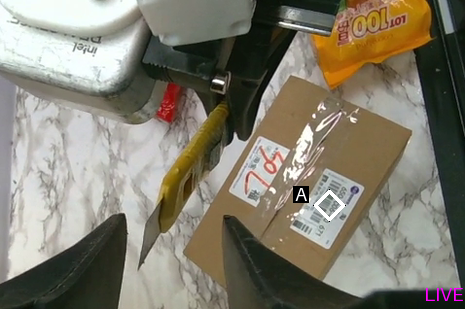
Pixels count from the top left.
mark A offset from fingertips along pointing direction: 15 cm
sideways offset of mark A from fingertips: Right: 15 cm
